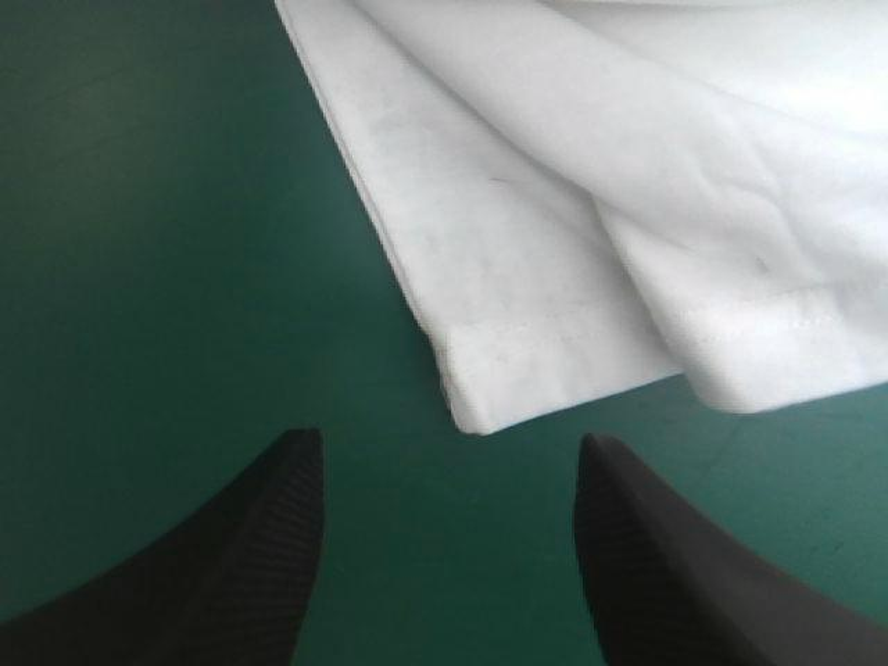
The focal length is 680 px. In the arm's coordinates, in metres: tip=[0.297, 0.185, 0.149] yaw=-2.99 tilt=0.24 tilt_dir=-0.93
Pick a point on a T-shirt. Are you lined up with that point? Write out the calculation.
T-shirt: pixel (472, 396)
Where the gripper would land: (472, 395)
Offset right in the picture ≈ 0.001 m
Offset up in the picture ≈ -0.001 m
Picture right, in the arm's axes = (cos(yaw), sin(yaw)) = (cos(-2.99), sin(-2.99)) = (-0.989, -0.151)
Picture up, in the arm's axes = (-sin(yaw), cos(yaw)) = (0.151, -0.989)
Move = offset right × picture right + offset up × picture up = 0.001 × (-0.989, -0.151) + (-0.001) × (0.151, -0.989) = (-0.001, 0.001) m
Goal = tip + move = (0.297, 0.185) + (-0.001, 0.001) = (0.296, 0.186) m
Length of the move = √((-0.001)² + 0.001²) = 0.001 m
Lined up (within 0.02 m)? 0.001 < 0.02, so yes
